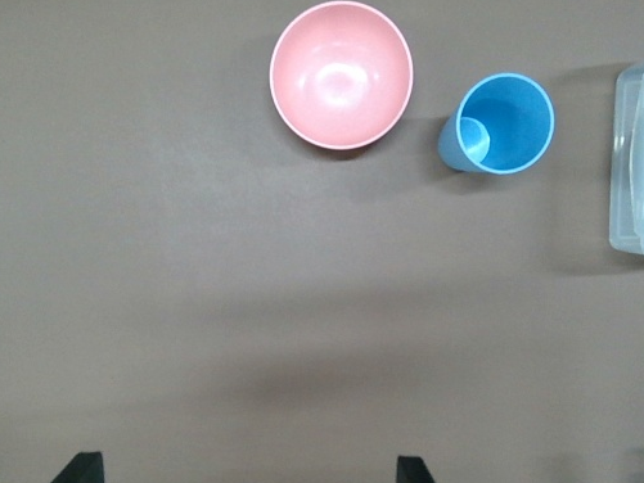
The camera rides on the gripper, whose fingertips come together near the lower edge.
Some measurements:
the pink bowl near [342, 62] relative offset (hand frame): 7.0 cm to the right; 24.6 cm up; 36.9 cm forward
